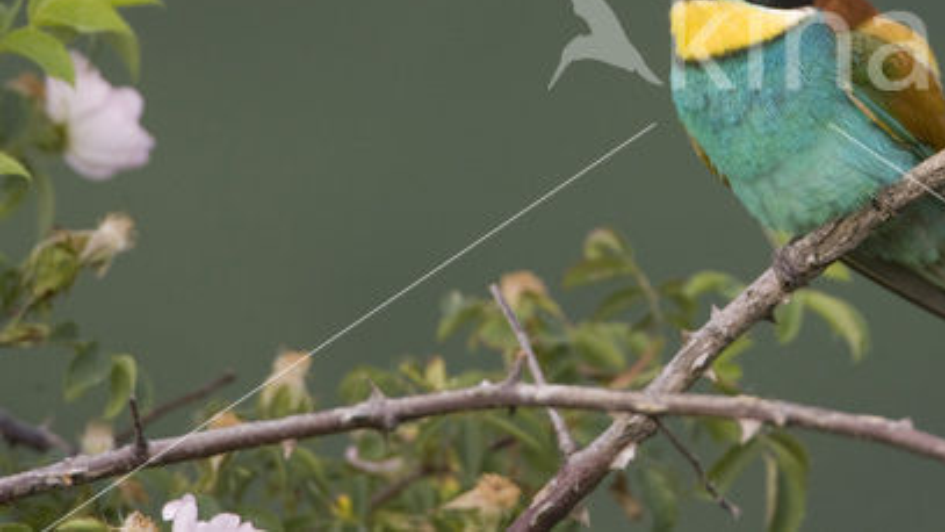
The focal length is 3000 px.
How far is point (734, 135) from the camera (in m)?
1.125
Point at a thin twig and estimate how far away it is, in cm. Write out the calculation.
Position in the image: (535, 370)
Endpoints: (495, 284), (572, 454)
Size in pixels = √((572 − 495)² + (454 − 284)²) = 187 px
Real size ≈ 5.7 cm
Distance = focal length × real size / size in pixels = 3000 × 5.7 / 187 = 91.4 cm
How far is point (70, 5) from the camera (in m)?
0.964
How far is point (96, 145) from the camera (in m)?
1.035
